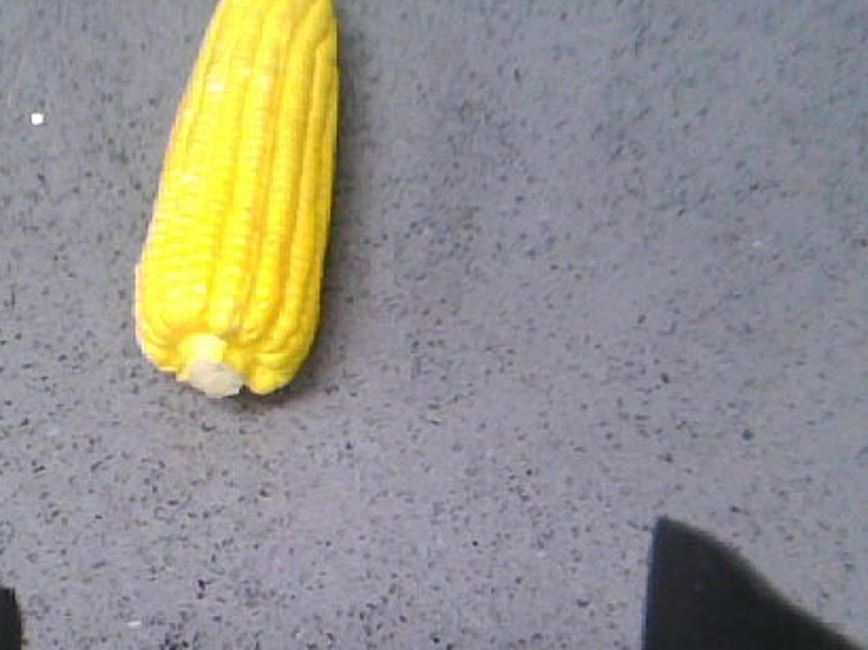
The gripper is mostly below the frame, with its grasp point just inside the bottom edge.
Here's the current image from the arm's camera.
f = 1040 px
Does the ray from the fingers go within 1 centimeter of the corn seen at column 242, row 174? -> No
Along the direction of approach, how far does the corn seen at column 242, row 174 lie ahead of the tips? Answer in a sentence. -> The forward offset of the corn seen at column 242, row 174 from the gripper's fingertips along the gripper's axis is 186 millimeters.
